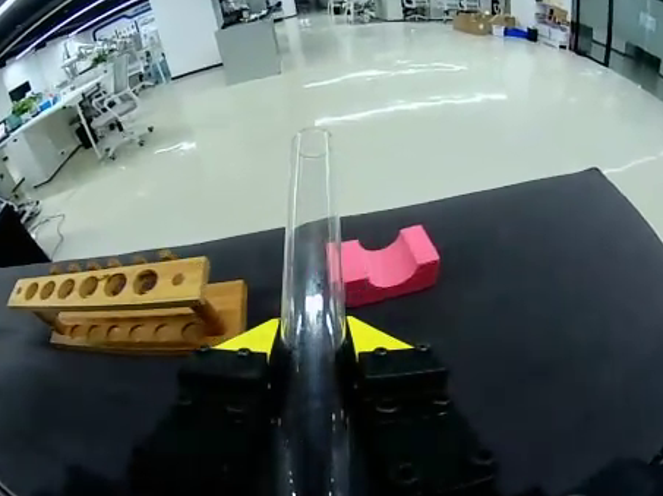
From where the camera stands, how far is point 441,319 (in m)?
0.24

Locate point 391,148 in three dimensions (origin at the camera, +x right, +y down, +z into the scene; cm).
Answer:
(39.0, -63.3, 189.0)

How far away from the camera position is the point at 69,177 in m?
2.27

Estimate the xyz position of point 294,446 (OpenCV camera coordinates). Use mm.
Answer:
(-11, 67, 88)

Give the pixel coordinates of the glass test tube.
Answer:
[309, 220]

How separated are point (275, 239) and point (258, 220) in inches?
50.78

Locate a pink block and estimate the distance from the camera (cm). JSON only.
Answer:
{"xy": [381, 268], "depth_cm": 24.9}

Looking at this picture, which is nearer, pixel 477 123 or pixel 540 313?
pixel 540 313

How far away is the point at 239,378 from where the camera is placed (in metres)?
0.08

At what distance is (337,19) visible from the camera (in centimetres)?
490.4

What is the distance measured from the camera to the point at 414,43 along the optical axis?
3.63 meters

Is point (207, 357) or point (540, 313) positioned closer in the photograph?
point (207, 357)

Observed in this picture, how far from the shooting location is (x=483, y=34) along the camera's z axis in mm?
4033

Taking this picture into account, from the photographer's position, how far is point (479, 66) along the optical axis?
2904mm

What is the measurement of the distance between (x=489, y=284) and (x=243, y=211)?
59.71 inches

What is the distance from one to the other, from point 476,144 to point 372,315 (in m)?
1.99

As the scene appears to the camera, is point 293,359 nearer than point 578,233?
Yes

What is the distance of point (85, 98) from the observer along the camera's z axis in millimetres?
2162

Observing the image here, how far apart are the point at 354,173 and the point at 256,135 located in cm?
94.1
